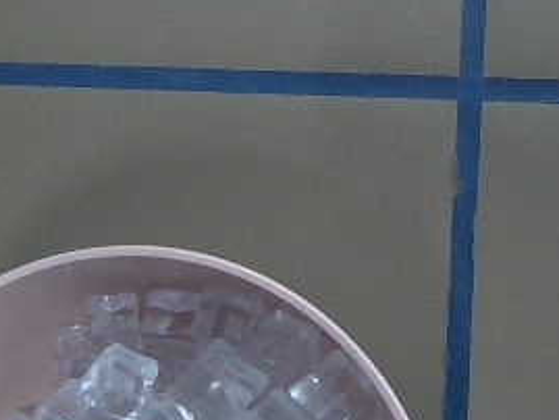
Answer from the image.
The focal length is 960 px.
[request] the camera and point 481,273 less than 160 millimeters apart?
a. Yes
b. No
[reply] b. No
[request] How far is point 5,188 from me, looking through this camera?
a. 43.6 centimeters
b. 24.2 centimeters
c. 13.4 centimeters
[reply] a. 43.6 centimeters
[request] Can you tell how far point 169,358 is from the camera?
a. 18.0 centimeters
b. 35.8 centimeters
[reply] b. 35.8 centimeters
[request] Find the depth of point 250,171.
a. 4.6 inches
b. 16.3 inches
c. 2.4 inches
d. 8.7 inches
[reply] b. 16.3 inches
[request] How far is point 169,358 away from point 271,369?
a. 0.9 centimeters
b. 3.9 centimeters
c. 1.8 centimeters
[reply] b. 3.9 centimeters
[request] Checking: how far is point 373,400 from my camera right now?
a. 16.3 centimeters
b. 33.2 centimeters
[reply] b. 33.2 centimeters
